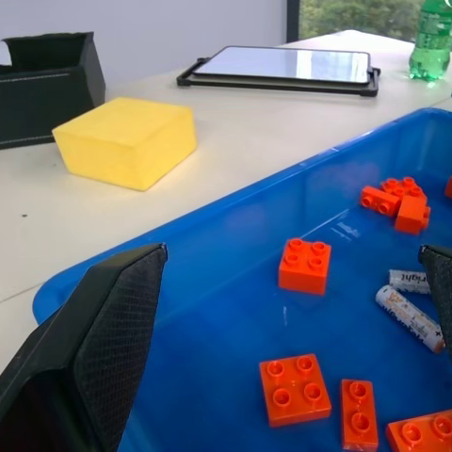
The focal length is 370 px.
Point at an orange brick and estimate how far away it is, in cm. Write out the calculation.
Position in the image: (296, 395)
Edge pixels: (290, 358), (301, 421)
Apparent size = √((301 - 290)² + (421 - 358)²) = 64 px
Real size ≈ 3.1 cm
Depth = focal length · real size / apparent size = 370 · 3.1 / 64 = 17.9 cm
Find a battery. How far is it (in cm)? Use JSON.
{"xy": [427, 331], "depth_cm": 20.8}
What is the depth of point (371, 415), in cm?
17.1
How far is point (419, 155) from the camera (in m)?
0.359
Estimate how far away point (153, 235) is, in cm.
20.4
